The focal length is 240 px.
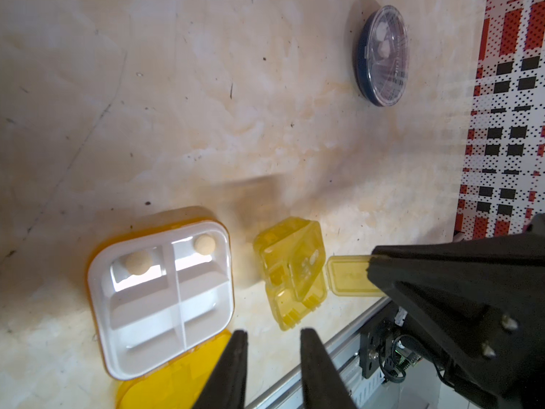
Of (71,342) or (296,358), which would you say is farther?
(296,358)

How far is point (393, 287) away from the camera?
0.141m

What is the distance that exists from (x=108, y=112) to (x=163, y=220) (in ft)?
0.178

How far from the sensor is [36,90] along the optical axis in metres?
0.094

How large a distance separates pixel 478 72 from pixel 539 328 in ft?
1.889

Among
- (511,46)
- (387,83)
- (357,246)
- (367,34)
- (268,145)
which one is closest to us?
(268,145)

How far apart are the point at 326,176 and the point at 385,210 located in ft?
0.405

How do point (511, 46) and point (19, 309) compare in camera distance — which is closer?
point (19, 309)

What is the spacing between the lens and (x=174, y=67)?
124 mm

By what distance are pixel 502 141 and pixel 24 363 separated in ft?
2.272

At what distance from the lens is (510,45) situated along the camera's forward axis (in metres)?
0.448

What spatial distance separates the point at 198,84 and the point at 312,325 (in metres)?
0.215

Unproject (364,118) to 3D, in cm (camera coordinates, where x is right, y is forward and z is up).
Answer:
(8.9, 23.8, 7.8)

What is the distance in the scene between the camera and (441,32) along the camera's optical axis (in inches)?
12.51

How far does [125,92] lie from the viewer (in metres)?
0.113

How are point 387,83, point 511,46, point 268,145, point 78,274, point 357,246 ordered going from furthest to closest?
point 511,46 → point 357,246 → point 387,83 → point 268,145 → point 78,274

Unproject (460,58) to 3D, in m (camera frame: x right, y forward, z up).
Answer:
(0.285, 0.371, 0.208)

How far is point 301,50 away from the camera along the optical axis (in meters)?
0.175

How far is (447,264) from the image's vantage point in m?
0.126

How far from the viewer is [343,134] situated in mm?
220

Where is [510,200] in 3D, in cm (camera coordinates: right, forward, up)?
(46.6, 48.0, 0.7)

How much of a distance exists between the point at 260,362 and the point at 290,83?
204 millimetres

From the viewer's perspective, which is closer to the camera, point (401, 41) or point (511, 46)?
point (401, 41)
